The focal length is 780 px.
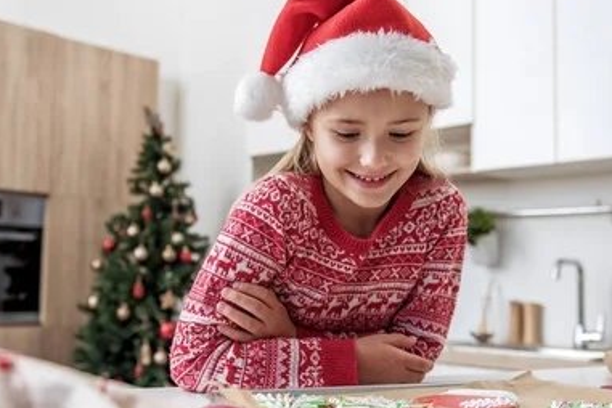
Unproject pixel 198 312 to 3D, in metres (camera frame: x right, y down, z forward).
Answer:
(-0.17, 0.18, 1.25)

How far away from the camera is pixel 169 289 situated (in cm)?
367

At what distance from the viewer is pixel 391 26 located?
1345mm

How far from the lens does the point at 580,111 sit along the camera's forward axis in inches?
111

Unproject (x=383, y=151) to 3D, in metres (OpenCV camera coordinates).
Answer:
(0.12, -0.08, 1.24)

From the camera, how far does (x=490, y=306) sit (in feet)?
11.1

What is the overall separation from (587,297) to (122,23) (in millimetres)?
3082

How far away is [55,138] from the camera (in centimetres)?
385

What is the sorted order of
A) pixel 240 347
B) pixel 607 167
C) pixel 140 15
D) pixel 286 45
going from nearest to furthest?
pixel 240 347
pixel 286 45
pixel 607 167
pixel 140 15

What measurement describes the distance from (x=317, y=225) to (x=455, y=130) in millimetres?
2166

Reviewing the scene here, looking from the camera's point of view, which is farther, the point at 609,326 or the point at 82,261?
the point at 82,261

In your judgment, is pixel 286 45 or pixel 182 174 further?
pixel 182 174

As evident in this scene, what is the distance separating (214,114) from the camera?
4.66m

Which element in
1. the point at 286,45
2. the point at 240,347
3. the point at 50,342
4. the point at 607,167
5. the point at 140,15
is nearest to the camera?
the point at 240,347

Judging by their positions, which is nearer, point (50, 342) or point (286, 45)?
point (286, 45)

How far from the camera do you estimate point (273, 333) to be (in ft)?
4.18

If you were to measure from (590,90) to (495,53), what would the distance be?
45 centimetres

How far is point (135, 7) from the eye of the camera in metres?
4.75

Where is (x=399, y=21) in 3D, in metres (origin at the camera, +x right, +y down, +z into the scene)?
(0.16, -0.32, 1.35)

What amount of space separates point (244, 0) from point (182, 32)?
1.77ft

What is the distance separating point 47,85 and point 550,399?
339cm

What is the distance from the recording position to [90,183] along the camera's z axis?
3982mm

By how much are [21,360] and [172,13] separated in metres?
4.72
